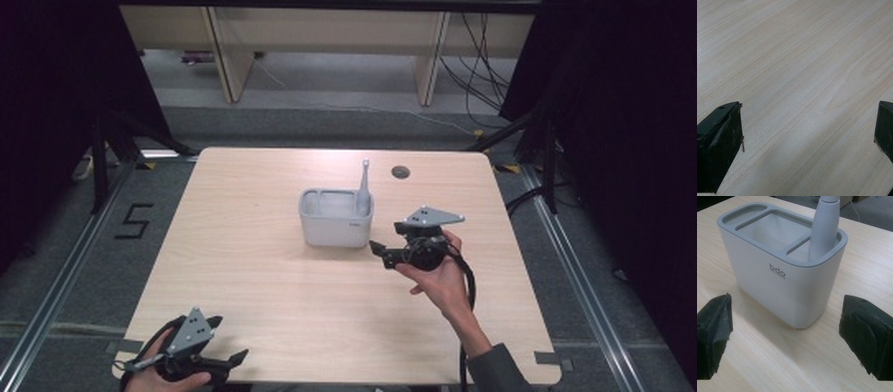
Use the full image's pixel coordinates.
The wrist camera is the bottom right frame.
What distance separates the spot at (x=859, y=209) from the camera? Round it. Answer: Roughly 196 centimeters
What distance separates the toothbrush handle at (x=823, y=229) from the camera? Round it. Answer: Roughly 16 centimeters
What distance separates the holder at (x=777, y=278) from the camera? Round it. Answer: Roughly 18 centimeters
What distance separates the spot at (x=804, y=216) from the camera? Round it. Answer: Roughly 21 centimeters
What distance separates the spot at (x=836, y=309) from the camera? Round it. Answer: Roughly 27 centimeters
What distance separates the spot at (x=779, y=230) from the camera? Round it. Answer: Roughly 25 centimeters
